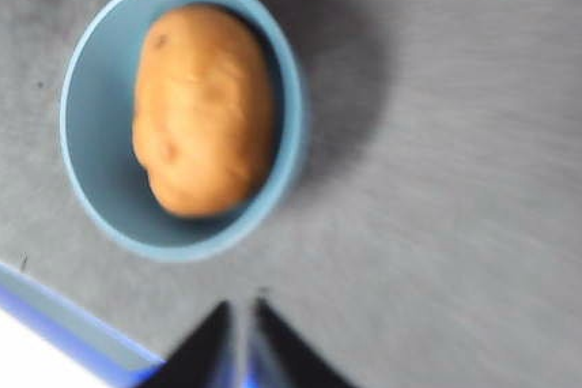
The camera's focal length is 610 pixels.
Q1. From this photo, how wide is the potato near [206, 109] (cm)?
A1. Probably around 6.1 cm.

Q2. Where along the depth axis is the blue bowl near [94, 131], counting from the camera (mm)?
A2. About 295 mm from the camera.

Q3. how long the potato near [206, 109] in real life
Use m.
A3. Maybe 0.092 m.

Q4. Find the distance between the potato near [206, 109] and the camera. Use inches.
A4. The potato near [206, 109] sits about 9.9 in away.

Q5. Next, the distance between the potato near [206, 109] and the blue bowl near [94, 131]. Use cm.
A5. Roughly 7.2 cm.

